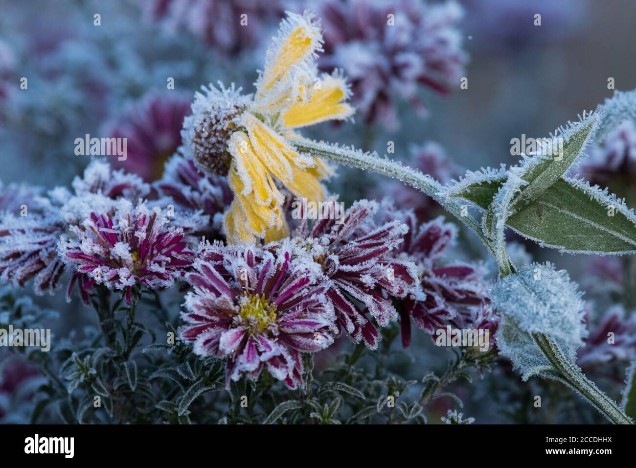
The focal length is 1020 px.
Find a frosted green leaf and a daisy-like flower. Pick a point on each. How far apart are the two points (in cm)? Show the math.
Frosted green leaf: at (554, 163), depth ≈ 25.4 cm
Daisy-like flower: at (267, 131), depth ≈ 27.4 cm
Offset across the image ≈ 7.3 cm
Depth offset = 27.4 - 25.4 = 2.0 cm
Straight-line distance = √(offset across the image² + depth offset²) = √(7.3² + 2.0²) = 7.6 cm
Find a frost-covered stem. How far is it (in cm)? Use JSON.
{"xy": [394, 173], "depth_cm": 26.7}
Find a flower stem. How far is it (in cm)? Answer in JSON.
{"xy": [474, 225], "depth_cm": 26.7}
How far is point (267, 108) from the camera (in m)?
0.277
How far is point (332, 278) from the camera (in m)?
0.271
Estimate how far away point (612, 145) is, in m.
0.353
